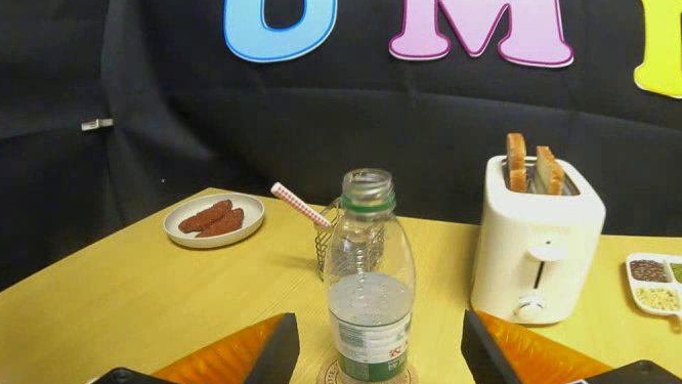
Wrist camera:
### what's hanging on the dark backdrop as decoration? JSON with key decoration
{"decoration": "large colourful letters"}

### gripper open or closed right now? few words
open, jaws apart

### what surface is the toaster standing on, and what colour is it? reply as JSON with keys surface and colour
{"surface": "table", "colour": "light yellow-tan"}

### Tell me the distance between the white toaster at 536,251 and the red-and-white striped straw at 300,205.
25.0 centimeters.

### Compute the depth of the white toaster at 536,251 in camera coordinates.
25.6 centimeters.

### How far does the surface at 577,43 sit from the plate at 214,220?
77.6 centimeters.

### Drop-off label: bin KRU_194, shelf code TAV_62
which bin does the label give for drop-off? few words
KRU_194

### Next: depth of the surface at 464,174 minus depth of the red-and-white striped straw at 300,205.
23.5 centimeters.

